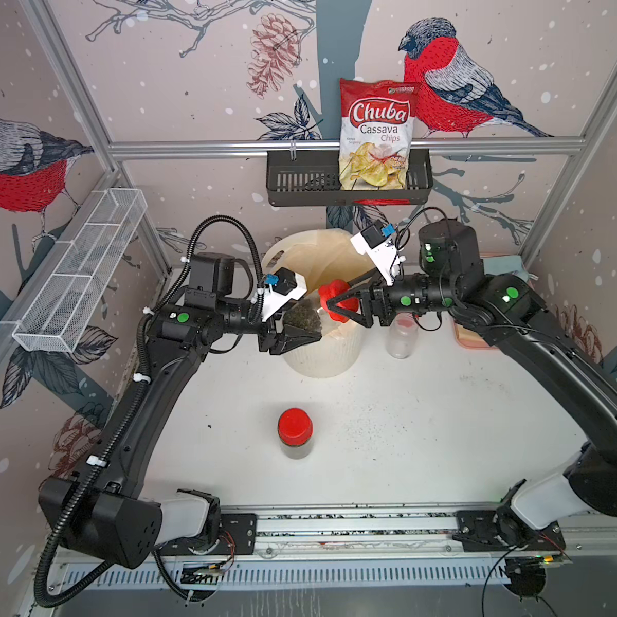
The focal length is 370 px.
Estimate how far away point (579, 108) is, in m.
0.911
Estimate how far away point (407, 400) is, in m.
0.938
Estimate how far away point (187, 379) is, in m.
0.501
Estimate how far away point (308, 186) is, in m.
1.093
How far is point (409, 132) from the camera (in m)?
0.873
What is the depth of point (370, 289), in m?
0.536
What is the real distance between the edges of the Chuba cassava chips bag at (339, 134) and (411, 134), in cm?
17.0
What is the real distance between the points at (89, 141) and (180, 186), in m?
0.235
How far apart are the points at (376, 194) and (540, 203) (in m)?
0.547
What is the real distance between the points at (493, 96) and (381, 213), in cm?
41.1
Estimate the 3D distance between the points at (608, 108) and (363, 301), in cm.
82.1
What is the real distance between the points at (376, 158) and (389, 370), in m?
0.543
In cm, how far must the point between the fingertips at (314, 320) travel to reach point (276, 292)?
12.6
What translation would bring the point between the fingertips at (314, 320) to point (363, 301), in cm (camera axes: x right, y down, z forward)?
7.4, -3.5, -12.4
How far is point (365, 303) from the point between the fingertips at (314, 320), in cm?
15.2
